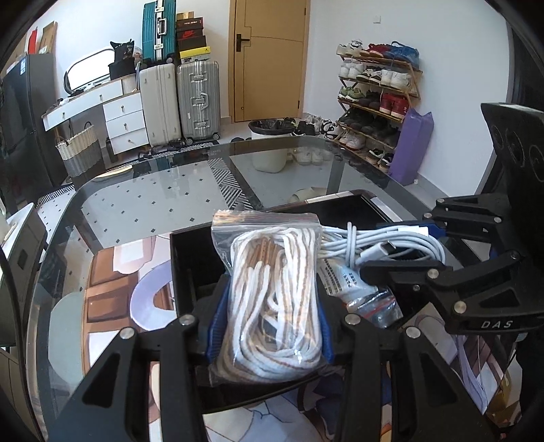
- the patterned mat at (112, 272) z-depth (centimetres): 18.7
- depth reading for the small printed sachet bag at (353, 285) (centimetres): 12.6
- depth at pixel (312, 246) (centimetres): 11.9
- the black box at (340, 207) / pixel (305, 95) distance (centimetres): 260.8
- the black box at (340, 207) observed depth (centimetres): 18.3
- the small printed sachet bag at (353, 285) to pixel (310, 349) straight line (centimetres): 6.5
- pixel (305, 95) range from camera (centimetres): 220.7
- point-to-point distance the patterned mat at (112, 272)–pixel (351, 154) (centimetres): 53.4
